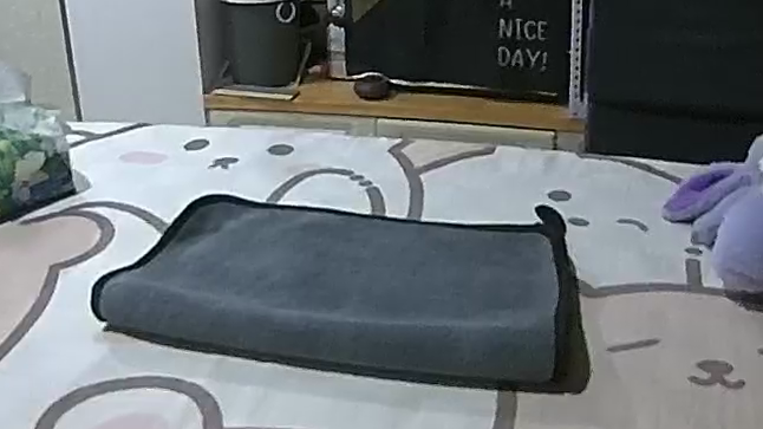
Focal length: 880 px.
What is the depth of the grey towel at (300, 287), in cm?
57.8
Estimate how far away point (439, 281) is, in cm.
58.7
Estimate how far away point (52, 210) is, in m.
0.742
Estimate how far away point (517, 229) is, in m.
0.651
